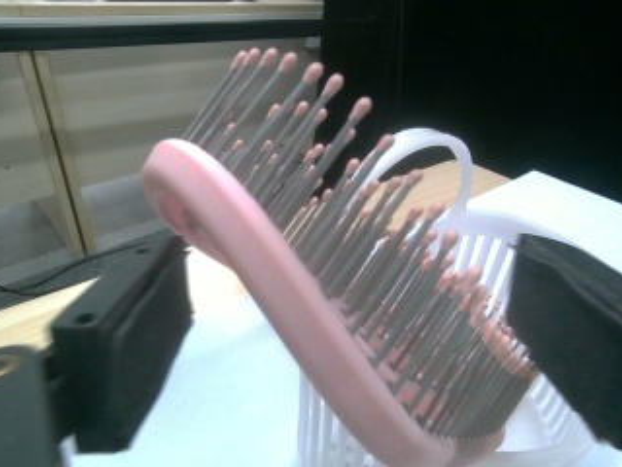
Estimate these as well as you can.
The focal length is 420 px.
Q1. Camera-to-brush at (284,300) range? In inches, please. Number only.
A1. 2.9

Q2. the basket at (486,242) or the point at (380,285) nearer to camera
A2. point at (380,285)

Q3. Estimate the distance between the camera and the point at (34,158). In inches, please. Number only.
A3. 44.5

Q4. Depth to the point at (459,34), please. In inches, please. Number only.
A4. 49.9

